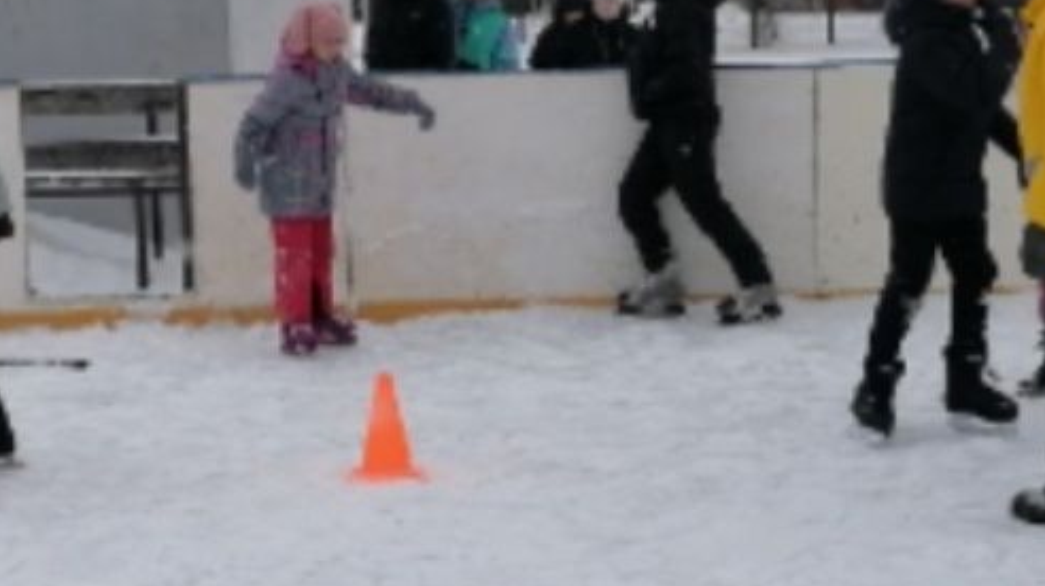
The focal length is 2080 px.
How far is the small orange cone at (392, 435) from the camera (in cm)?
642.6
